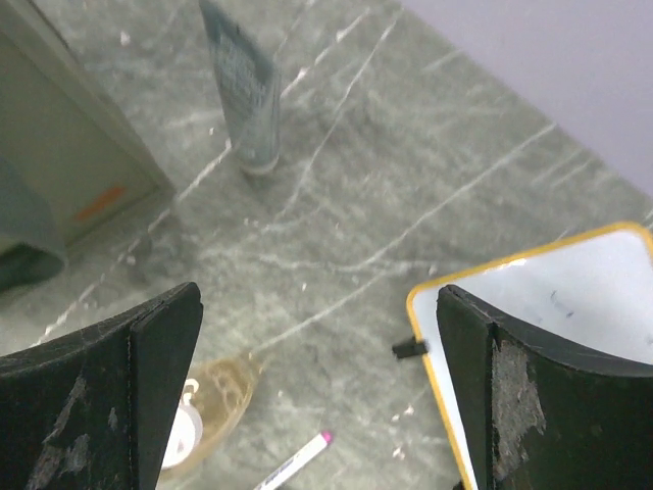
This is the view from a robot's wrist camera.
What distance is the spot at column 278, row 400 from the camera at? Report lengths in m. approx. 0.39 m
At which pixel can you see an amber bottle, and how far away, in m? column 209, row 403, 0.24 m
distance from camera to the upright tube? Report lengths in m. approx. 0.29 m
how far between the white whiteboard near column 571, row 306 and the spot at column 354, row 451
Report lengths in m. approx. 0.24 m
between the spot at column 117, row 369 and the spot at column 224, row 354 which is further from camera the spot at column 224, row 354
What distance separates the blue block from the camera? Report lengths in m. not visible
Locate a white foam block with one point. not in frame
